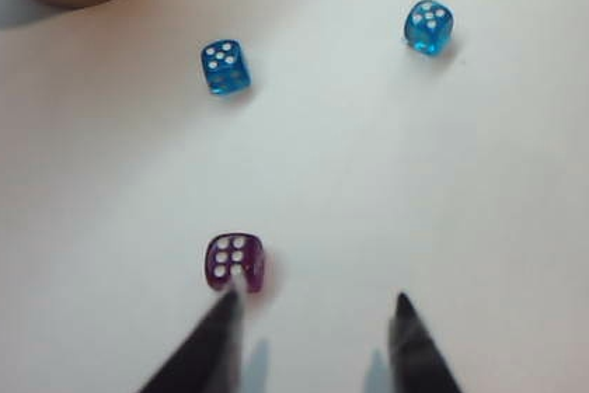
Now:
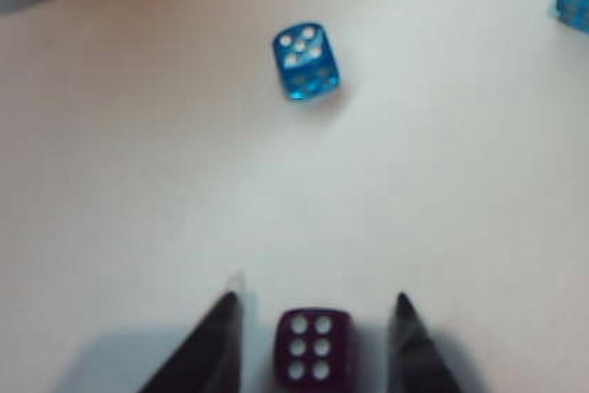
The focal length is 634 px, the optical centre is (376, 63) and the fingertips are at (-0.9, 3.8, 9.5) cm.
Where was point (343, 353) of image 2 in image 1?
[252, 259]
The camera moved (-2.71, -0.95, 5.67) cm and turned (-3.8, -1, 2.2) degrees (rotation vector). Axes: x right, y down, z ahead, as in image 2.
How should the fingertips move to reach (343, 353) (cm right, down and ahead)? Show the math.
In image 1: (252, 259)
Lens distortion: small
Without the rotation = (252, 259) rotated by (3.8, 1, -2.2) degrees = (272, 218)
Shift in y = 218 - 353 = -135 px
Pixels from centre = 218 - 63 = 155 px
Depth = (focal length * move down - pixels from centre * move ahead) / shift = (634 * (-0.95) - 155 * 5.67) / (-135) = (-602.3 - 878.85) / (-135) = -1481.15 / (-135) = 11.0 cm
Right of the camera = (x - centre x) * depth / focal length = (343 - 376) * 11.0 / 634 = -0.6 cm
Down from the camera = (y - centre y) * depth / focal length = (353 - 63) * 11.0 / 634 = 5.0 cm
From the fingertips = (right, down, depth) - fingertips = (-0.6, 5.0, 11.0) - (-0.9, 3.8, 9.5) = (0.3, 1.2, 1.5) cm
If I closed now, would that point be between the fingertips? maybe
